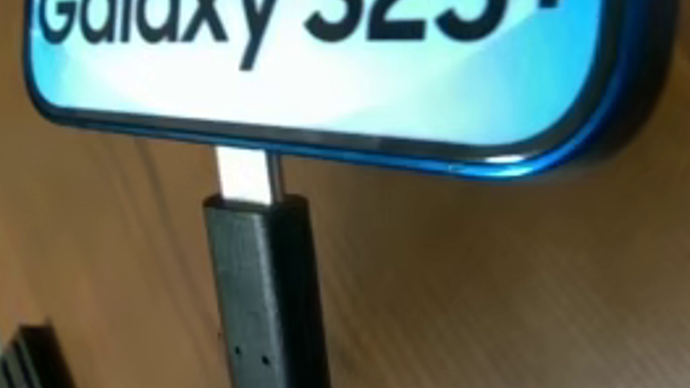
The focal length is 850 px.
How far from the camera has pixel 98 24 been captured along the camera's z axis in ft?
0.29

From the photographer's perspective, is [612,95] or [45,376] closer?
[612,95]

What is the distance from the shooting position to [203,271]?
482 millimetres

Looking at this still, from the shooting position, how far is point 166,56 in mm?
83

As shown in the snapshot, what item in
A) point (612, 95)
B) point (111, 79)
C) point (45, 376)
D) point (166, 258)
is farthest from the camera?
point (45, 376)

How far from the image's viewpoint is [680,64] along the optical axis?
32.4 cm

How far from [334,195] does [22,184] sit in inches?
12.59

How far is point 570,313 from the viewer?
0.34 m

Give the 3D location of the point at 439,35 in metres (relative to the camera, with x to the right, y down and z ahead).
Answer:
(0.007, -0.012, 0.066)

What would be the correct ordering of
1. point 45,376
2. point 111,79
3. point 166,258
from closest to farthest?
point 111,79
point 166,258
point 45,376

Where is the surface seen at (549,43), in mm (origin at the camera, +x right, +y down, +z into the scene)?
(15, -11, 63)

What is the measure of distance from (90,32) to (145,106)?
13 millimetres

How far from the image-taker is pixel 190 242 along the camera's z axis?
49.2 centimetres

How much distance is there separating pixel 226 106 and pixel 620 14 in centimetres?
3.5

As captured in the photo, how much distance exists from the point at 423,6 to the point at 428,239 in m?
0.32

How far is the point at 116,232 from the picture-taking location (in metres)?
0.54

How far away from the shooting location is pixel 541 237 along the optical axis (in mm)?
350

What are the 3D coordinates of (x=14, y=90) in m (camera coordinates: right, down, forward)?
(-0.266, -0.083, 0.664)

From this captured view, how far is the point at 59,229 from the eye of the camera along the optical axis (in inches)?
23.26

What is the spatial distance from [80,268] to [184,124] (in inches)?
20.25
